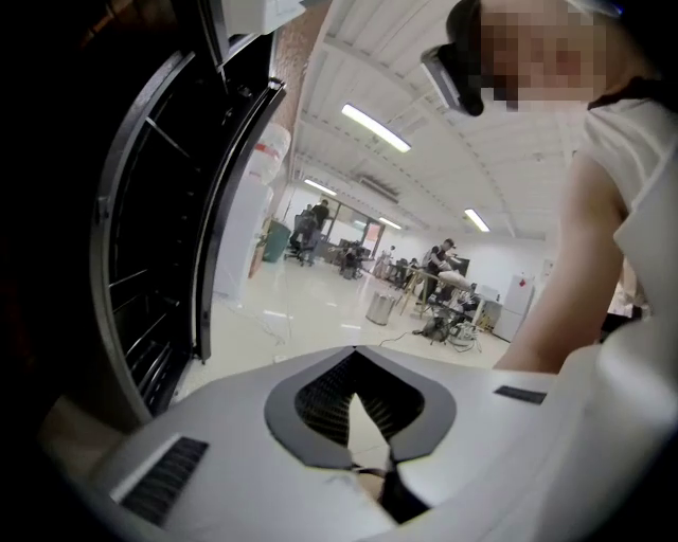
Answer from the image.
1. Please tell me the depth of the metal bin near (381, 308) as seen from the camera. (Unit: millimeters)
1721
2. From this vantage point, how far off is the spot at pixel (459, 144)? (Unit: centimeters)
193.0
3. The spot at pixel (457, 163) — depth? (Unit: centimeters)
236.7
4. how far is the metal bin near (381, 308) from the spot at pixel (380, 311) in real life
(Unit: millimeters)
38
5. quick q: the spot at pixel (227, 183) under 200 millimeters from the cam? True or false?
false
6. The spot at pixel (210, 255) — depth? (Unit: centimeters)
37.7
